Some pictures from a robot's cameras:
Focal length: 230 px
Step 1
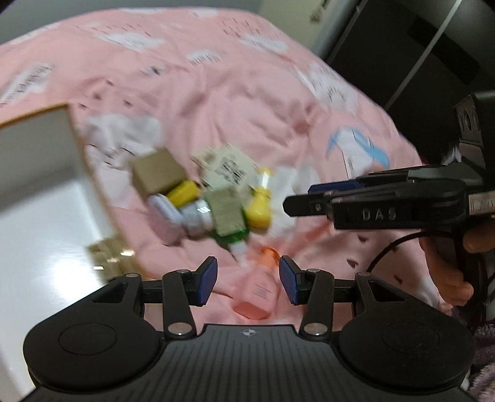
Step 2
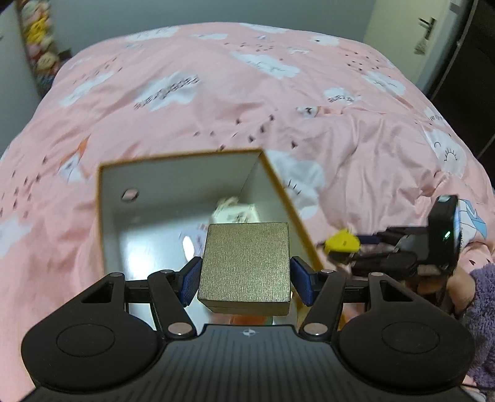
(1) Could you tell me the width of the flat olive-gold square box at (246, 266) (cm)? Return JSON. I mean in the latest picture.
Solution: {"answer_cm": 5.0}
